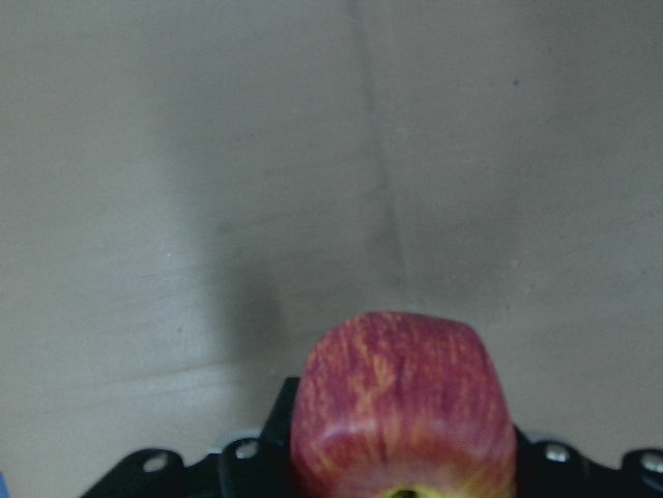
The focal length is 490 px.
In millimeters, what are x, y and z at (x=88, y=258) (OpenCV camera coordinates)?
(-124, 5, 238)

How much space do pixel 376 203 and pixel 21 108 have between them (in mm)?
172

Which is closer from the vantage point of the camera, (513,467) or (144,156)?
(513,467)

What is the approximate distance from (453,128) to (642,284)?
0.379ft

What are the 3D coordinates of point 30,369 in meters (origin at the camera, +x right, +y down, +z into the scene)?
(-0.163, 0.063, 0.253)

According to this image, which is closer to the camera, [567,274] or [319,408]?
[319,408]

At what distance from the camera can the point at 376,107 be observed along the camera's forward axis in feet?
0.71

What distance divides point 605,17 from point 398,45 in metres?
0.09

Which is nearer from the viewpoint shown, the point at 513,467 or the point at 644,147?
the point at 513,467

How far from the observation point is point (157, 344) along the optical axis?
0.24 m

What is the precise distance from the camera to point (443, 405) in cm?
10.9

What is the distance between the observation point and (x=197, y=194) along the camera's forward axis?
22.8 centimetres

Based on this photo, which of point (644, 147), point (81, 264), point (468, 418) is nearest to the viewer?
point (468, 418)

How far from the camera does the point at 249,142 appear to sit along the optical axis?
0.728 ft

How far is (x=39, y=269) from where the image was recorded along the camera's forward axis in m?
0.24

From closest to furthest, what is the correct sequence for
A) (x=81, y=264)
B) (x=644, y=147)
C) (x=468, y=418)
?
(x=468, y=418) < (x=644, y=147) < (x=81, y=264)

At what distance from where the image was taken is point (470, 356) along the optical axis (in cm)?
12.2

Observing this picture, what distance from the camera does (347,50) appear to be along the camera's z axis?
0.21m

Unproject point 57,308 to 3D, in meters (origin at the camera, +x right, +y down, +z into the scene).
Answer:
(-0.144, 0.030, 0.245)

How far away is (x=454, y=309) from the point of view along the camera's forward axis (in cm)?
23.2

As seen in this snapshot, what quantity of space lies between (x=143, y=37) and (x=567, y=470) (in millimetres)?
226

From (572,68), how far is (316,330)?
165 mm

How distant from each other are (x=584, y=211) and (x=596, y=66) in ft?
0.20
